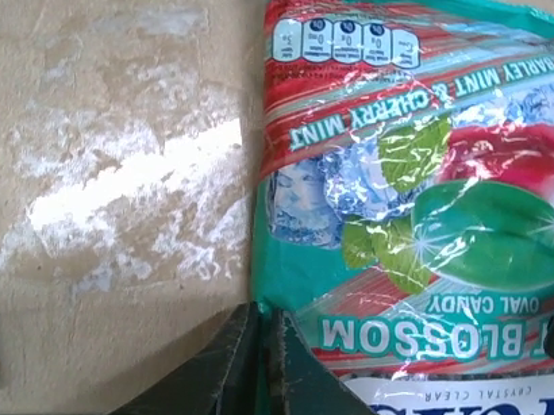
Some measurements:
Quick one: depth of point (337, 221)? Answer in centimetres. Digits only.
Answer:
14.2
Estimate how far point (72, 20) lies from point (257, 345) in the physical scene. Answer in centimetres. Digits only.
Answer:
9.9
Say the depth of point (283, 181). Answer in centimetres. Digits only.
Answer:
14.4
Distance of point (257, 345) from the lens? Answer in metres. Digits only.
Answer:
0.131
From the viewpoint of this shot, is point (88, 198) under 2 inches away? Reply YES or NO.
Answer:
NO
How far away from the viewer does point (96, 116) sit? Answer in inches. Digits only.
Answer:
5.7
